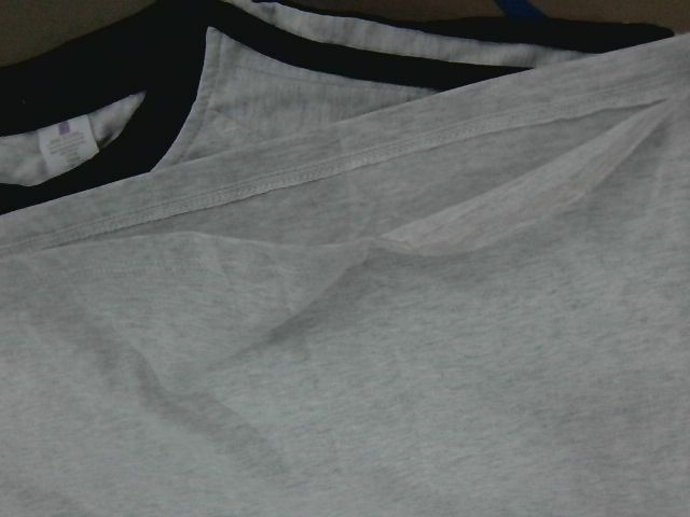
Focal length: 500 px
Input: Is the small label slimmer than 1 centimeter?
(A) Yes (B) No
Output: (B)
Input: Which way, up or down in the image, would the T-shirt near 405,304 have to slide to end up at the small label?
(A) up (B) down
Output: (A)
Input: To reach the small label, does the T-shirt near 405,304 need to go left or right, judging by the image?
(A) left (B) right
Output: (A)
